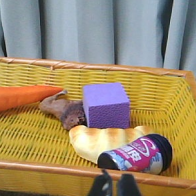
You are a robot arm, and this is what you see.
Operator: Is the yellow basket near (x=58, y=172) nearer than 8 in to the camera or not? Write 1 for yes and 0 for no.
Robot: 0
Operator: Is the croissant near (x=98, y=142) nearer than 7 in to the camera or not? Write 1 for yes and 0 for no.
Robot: 0
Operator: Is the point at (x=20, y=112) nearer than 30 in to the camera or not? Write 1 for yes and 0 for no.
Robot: 1
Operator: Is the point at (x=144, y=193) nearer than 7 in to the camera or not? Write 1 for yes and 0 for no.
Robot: 0
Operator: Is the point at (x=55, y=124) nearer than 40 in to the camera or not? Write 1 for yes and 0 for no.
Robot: 1
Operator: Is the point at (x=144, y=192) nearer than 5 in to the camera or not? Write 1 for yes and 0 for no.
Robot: 0
